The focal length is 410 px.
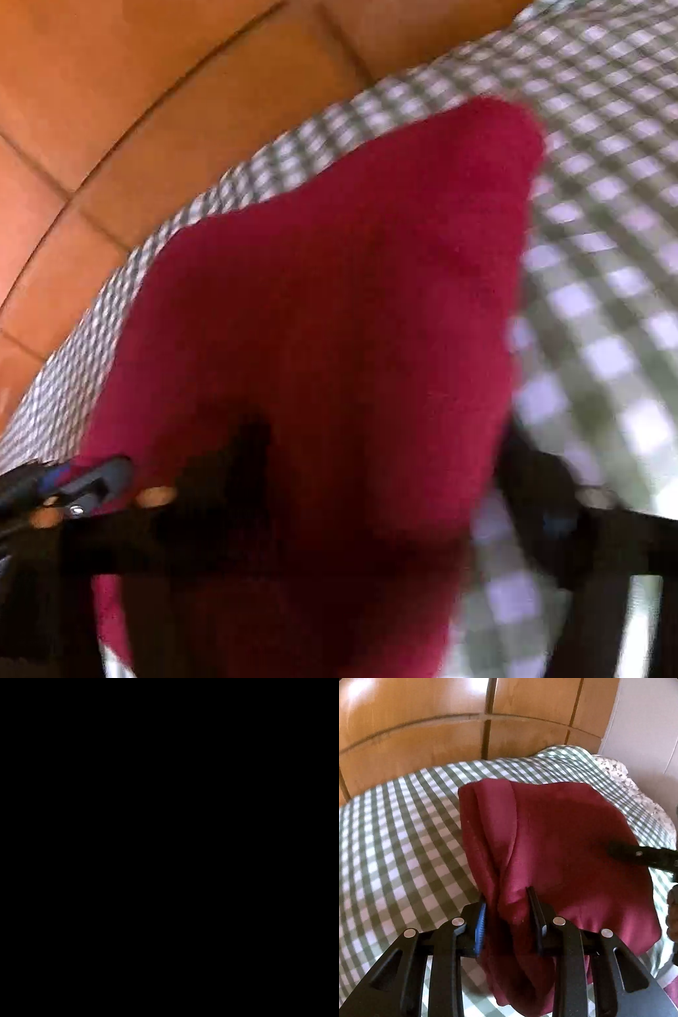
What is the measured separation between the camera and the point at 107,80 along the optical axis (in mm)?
347

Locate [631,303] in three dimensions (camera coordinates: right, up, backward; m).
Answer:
(0.108, 0.012, -0.123)

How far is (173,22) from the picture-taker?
0.313 meters

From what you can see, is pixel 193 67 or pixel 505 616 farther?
pixel 193 67

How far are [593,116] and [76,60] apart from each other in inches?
20.59

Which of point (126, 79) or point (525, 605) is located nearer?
point (525, 605)

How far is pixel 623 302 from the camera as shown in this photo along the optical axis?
125 millimetres

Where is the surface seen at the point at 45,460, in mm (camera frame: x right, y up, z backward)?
(-421, -176, -451)

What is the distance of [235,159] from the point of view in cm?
46.0

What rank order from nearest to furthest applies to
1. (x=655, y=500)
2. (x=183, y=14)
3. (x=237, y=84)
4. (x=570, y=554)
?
(x=570, y=554) < (x=655, y=500) < (x=183, y=14) < (x=237, y=84)

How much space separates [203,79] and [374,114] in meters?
0.219

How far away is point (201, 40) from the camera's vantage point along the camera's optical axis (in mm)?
337

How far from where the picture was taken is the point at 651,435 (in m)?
0.095

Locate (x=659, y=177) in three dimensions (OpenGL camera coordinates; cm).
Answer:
(16.1, 8.1, -14.7)

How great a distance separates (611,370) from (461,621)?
0.097 metres

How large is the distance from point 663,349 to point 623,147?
0.139 metres

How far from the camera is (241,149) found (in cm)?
45.2

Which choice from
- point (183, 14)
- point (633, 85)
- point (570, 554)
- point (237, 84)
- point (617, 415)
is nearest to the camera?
point (570, 554)

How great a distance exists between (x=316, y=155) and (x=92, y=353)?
0.383 m

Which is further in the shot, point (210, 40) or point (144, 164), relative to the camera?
point (144, 164)

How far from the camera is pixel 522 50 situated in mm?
263

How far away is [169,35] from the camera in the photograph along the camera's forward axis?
12.77 inches

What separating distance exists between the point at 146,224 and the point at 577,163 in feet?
1.716
